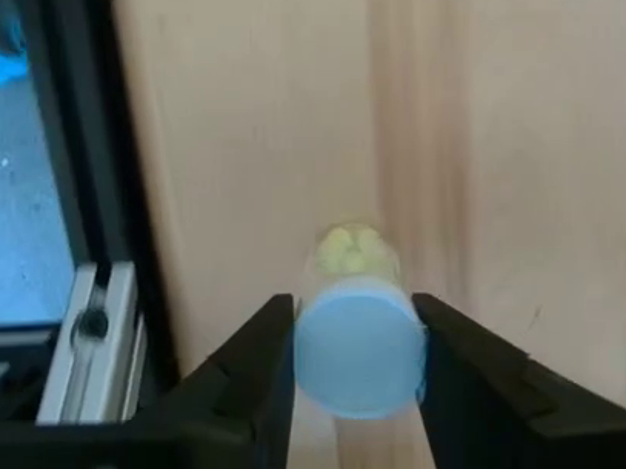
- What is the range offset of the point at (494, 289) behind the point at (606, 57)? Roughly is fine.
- ~0.02 metres
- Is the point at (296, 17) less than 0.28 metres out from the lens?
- Yes
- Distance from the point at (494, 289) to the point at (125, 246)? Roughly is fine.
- ~0.12 metres
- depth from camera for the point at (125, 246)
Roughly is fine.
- ~0.16 metres
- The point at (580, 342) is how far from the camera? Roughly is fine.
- ~0.15 metres
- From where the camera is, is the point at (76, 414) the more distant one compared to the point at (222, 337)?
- No
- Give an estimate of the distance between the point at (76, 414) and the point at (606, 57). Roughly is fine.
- ~0.17 metres
